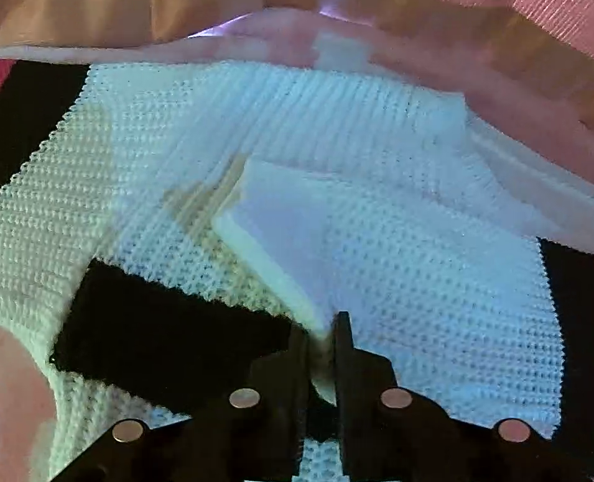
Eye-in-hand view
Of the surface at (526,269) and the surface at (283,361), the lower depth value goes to the surface at (283,361).
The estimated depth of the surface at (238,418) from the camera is eight centimetres.
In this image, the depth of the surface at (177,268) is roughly thirteen centimetres.
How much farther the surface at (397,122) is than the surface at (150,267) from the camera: six centimetres.
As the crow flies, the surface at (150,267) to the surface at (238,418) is seven centimetres.
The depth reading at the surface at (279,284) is thirteen centimetres.
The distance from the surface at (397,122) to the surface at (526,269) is ten centimetres.
